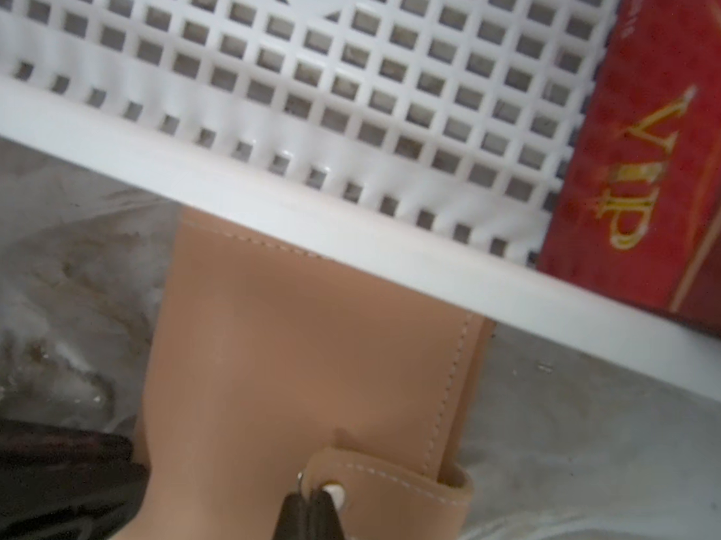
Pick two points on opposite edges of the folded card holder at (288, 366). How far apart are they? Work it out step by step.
Real span ~ 7.7 cm
Edges: (140, 431), (468, 502)
Span in pixels = sqrt((468 - 140)**2 + (502 - 431)**2) = 336 px
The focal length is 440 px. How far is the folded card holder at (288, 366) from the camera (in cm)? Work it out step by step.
Depth = focal length * real span / span in pixels = 440 * 7.7 / 336 = 10.1 cm
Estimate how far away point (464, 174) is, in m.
0.107
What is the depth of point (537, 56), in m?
0.107
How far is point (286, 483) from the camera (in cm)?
10.2
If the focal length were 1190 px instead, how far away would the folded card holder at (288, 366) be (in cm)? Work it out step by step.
Depth = focal length * real span / span in pixels = 1190 * 7.7 / 336 = 27.3 cm
